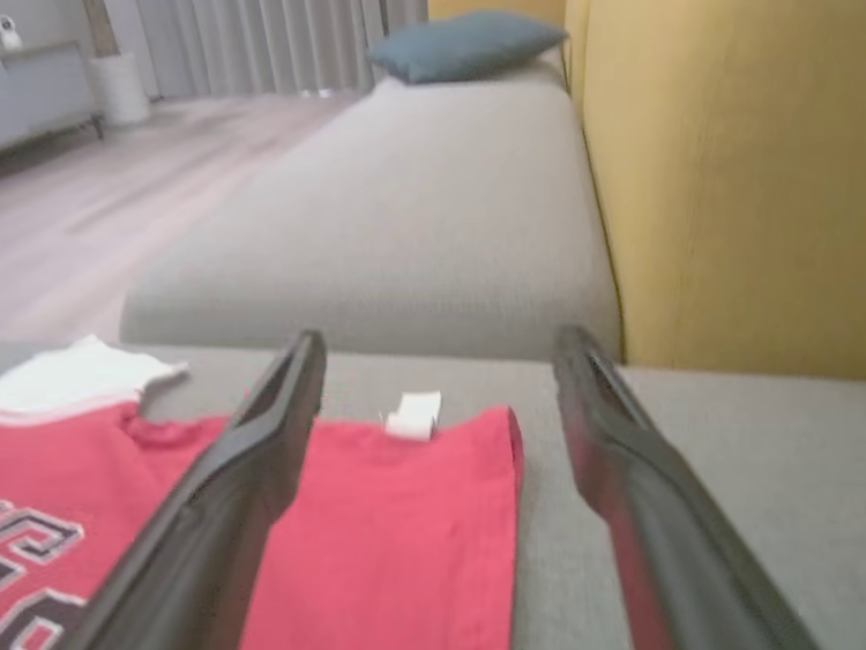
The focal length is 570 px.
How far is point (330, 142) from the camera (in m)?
1.009
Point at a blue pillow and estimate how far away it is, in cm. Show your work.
Position in the image: (457, 49)
Endpoints: (380, 66), (556, 27)
Span in pixels = sqrt((556 - 380)^2 + (66 - 27)^2) = 180 px
Physical span ≈ 50.6 cm
Distance = focal length * physical span / span in pixels = 570 * 50.6 / 180 = 160.2 cm
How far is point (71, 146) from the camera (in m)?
2.909
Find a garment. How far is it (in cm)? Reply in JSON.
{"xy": [0, 493], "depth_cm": 30.2}
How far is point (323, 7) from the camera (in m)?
3.425
